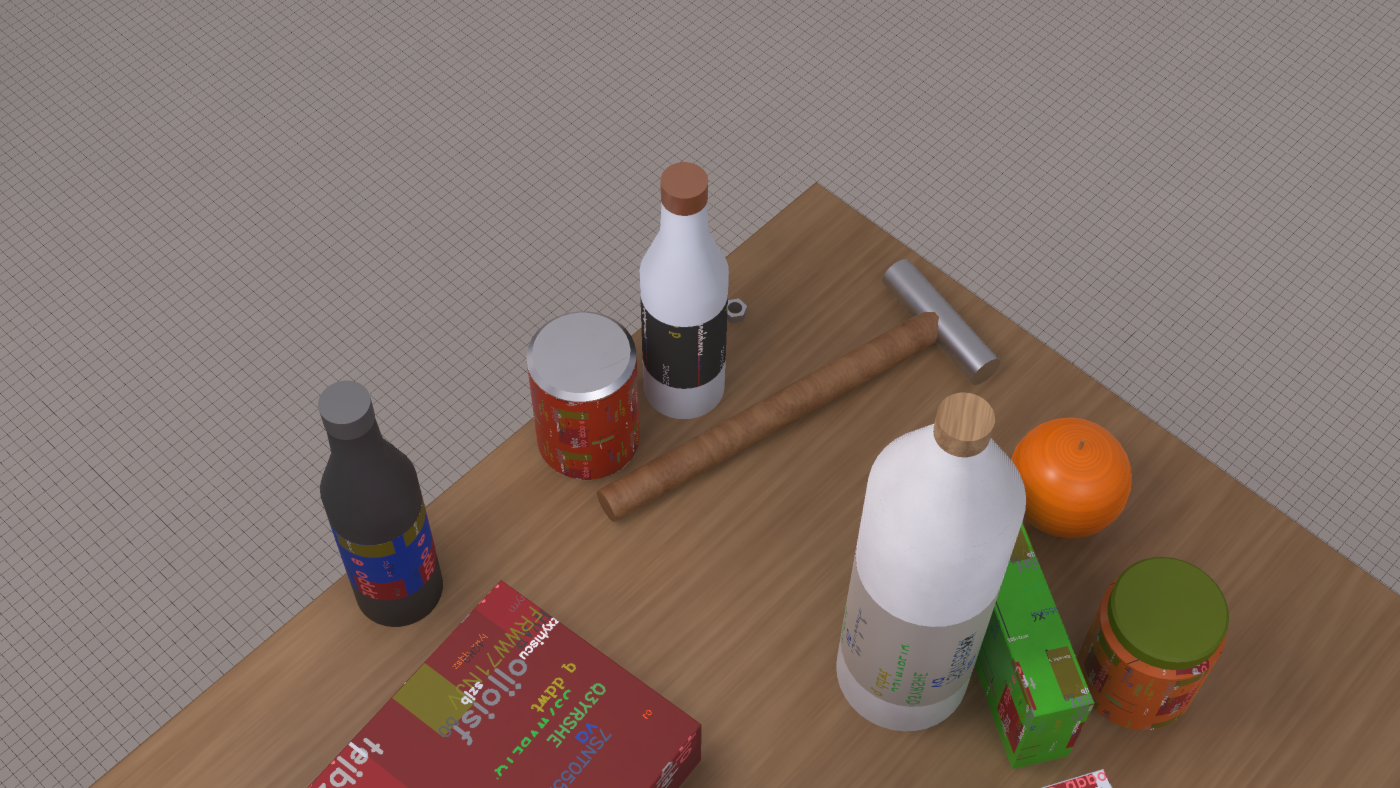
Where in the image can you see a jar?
[1153,642]

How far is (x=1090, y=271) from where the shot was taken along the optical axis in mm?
2306

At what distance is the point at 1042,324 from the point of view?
88.87 inches

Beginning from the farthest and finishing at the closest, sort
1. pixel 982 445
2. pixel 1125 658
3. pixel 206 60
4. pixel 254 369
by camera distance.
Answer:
1. pixel 206 60
2. pixel 254 369
3. pixel 1125 658
4. pixel 982 445

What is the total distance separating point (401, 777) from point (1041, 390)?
545mm

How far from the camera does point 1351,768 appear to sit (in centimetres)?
111.8

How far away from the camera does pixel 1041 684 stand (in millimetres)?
1055

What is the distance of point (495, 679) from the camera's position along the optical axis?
108.2 centimetres

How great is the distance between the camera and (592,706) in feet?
3.52

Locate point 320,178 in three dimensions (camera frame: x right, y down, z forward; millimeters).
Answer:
(-523, -297, 2384)

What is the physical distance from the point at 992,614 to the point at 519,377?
120.0cm

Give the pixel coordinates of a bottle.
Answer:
(684, 301)

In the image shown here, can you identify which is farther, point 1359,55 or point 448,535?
point 1359,55

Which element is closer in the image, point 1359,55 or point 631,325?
point 631,325

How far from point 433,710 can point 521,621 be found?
0.08m

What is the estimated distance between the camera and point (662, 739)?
1.06m

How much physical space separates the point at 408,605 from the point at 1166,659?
487 mm

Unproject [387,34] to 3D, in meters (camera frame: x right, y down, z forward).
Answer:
(-0.459, -0.528, 2.538)

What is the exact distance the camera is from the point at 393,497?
1.05 meters
